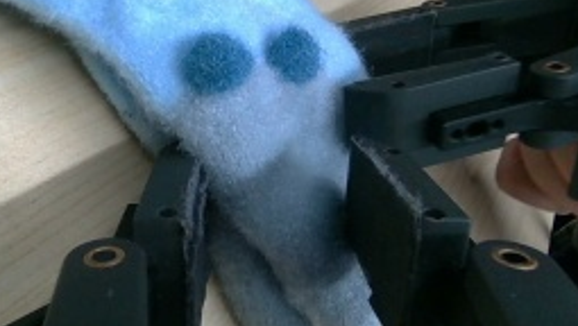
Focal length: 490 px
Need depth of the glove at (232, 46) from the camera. Roughly 0.104 meters from the viewpoint.
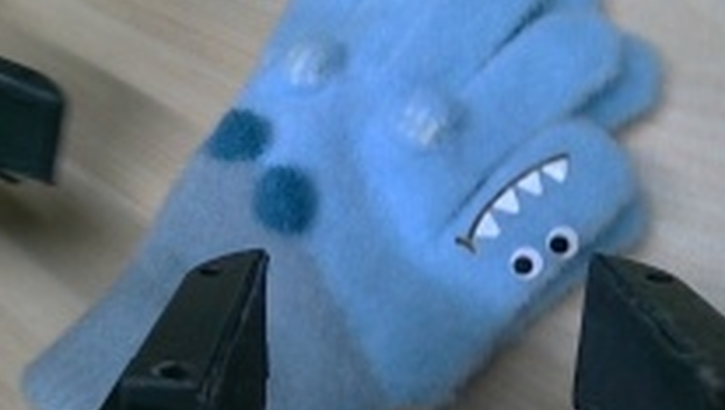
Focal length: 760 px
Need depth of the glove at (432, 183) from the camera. Roughly 0.149 meters from the viewpoint.
